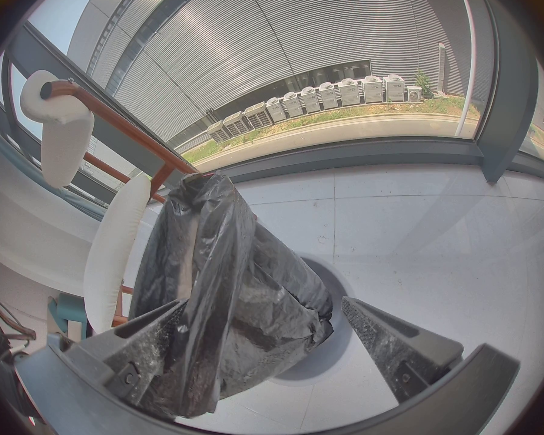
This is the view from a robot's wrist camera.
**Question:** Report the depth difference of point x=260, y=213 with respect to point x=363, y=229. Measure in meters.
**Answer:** 0.203

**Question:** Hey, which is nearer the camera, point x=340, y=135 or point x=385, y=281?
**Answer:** point x=385, y=281

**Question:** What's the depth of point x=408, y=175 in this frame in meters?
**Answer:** 0.449

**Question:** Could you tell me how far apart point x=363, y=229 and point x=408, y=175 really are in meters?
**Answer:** 0.276

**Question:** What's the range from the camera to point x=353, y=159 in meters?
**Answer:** 0.529

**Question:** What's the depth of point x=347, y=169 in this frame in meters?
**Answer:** 0.568

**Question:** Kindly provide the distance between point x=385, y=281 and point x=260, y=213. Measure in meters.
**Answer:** 0.506

